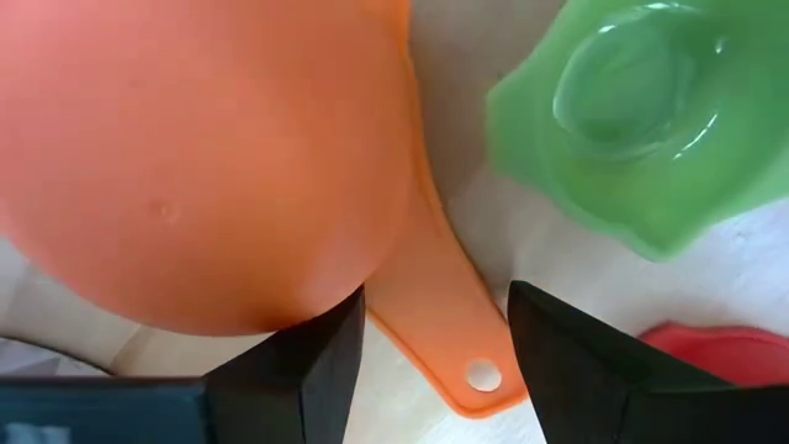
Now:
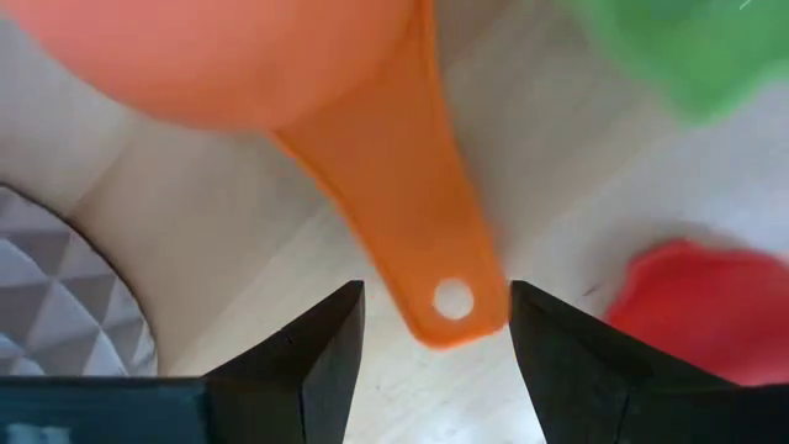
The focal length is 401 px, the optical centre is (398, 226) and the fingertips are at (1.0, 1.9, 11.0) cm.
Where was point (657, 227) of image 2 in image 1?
[652, 314]
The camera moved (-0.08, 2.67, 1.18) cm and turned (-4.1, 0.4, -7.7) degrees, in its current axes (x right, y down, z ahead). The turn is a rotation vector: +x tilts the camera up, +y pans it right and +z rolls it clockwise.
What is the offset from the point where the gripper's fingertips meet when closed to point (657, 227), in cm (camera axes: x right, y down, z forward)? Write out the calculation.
Match in image 1: (652, 314)
Lens distortion: small
With the camera's turn undone = (652, 314) rotated by (4.1, -0.4, 7.7) degrees = (632, 316)
Parallax in y = 316 − 227 = 89 px
Pixels from centre = 316 − 226 = 90 px
Depth = (focal length × move down − pixels from centre × move ahead) ÷ parallax = (401 × 2.67 − 90 × 1.18) ÷ 89 = (1070.67 − 106.2) ÷ 89 = 964.47 ÷ 89 = 10.8 cm
Right of the camera = (x − centre x) × depth ÷ focal length = (657 − 398) × 10.8 ÷ 401 = 7.0 cm
Down from the camera = (y − centre y) × depth ÷ focal length = (227 − 226) × 10.8 ÷ 401 = 0.0 cm
Offset = (right, down, depth) − fingertips = (7.0, 0.0, 10.8) − (1.0, 1.9, 11.0) = (6.0, -1.9, -0.2) cm
Between the fingers? no
